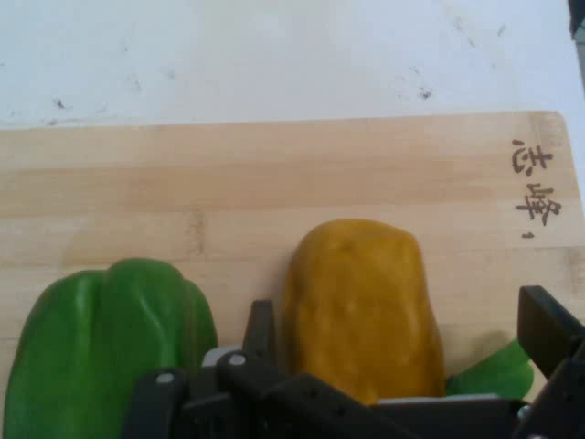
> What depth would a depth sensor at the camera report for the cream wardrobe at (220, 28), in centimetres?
I can't answer that: there isn't a cream wardrobe in the photo.
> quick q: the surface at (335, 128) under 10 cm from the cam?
nope
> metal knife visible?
nope
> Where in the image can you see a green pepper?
(106, 351)
